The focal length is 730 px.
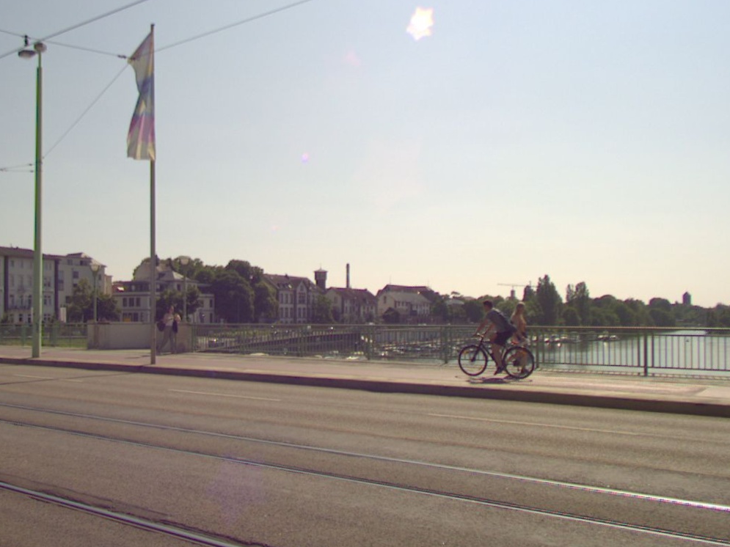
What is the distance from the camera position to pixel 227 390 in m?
15.8

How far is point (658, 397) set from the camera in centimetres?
1371

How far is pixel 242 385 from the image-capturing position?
1750 centimetres

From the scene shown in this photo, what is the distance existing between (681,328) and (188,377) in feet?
39.1

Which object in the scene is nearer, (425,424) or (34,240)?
(425,424)

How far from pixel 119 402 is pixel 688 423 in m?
9.21

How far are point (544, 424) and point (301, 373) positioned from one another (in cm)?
819

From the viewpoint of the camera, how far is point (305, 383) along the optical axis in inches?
677

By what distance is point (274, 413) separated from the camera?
11.5m

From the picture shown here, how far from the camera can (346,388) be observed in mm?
16590

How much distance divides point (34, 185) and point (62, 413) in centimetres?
1643

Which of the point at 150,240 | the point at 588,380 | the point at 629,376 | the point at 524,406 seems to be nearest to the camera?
the point at 524,406

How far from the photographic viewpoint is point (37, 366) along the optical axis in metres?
22.9

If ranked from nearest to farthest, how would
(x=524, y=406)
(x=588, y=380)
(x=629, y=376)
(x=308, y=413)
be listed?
1. (x=308, y=413)
2. (x=524, y=406)
3. (x=588, y=380)
4. (x=629, y=376)

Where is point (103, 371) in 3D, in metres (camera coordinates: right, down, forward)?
(-7.81, 2.86, 20.97)

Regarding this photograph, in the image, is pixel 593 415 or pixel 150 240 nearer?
pixel 593 415

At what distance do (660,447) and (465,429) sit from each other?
7.71ft

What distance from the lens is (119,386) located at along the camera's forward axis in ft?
53.2

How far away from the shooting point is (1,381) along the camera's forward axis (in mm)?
16874

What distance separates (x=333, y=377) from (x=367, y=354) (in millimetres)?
4990

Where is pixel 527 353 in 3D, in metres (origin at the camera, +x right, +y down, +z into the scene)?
(3.40, 1.69, 16.70)

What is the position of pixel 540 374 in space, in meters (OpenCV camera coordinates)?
(4.03, 2.33, 18.29)

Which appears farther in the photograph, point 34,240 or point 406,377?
point 34,240
